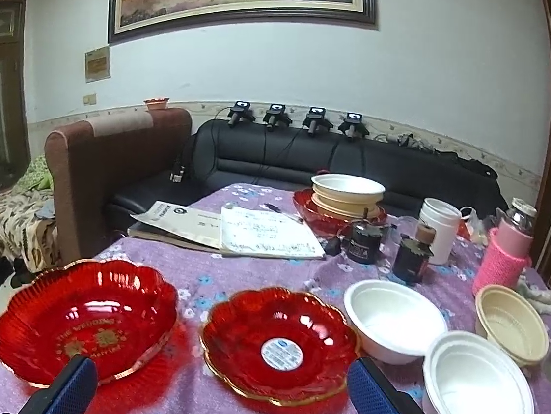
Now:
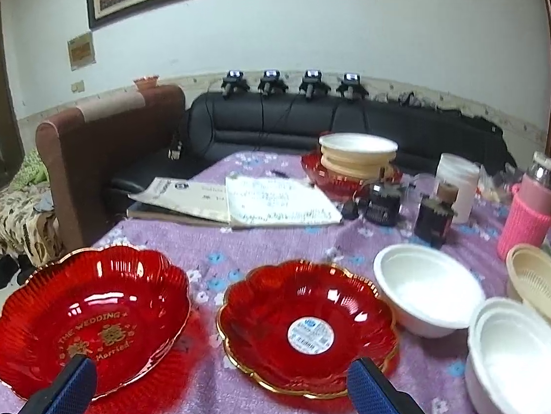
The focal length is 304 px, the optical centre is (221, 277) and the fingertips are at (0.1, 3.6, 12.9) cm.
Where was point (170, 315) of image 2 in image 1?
[159, 326]
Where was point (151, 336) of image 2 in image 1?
[140, 342]
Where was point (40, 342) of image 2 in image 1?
[40, 338]
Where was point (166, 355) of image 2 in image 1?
[153, 358]
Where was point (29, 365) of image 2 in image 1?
[28, 355]
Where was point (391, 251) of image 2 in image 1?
[363, 285]
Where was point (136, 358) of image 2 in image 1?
[125, 359]
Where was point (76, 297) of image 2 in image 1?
[76, 301]
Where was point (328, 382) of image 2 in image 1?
[293, 393]
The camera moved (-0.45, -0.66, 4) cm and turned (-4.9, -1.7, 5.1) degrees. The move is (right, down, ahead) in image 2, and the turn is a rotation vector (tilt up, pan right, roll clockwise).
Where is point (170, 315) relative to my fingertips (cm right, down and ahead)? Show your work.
In image 1: (159, 326)
Lens distortion: small
Corrected for the turn = (159, 326) rotated by (4.9, 1.7, -5.1) degrees = (172, 304)
Disparity in y = 304 - 315 = -11 px
Pixels from centre = 304 - 277 = 27 px
Depth = (focal length * move down - pixels from centre * move ahead) / disparity = (304 * (-0.66) - 27 * 4) / (-11) = (-200.64 - 108) / (-11) = -308.64 / (-11) = 28.1 cm
Right of the camera = (x - centre x) * depth / focal length = (170 - 221) * 28.1 / 304 = -4.7 cm
Down from the camera = (y - centre y) * depth / focal length = (315 - 277) * 28.1 / 304 = 3.5 cm
Offset = (right, down, depth) - fingertips = (-4.7, 3.5, 28.1) - (0.1, 3.6, 12.9) = (-4.8, -0.1, 15.2) cm
Between the fingers? no
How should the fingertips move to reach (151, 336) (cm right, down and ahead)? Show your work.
In image 1: (140, 342)
Lens distortion: too large to triangulate
Depth by eye ≈ 27.8 cm
Right of the camera ≈ -6.6 cm
Down from the camera ≈ 5.6 cm
Offset = (right, down, depth) - fingertips = (-6.6, 5.6, 27.8) - (0.1, 3.6, 12.9) = (-6.7, 2.0, 14.9) cm
Between the fingers? no
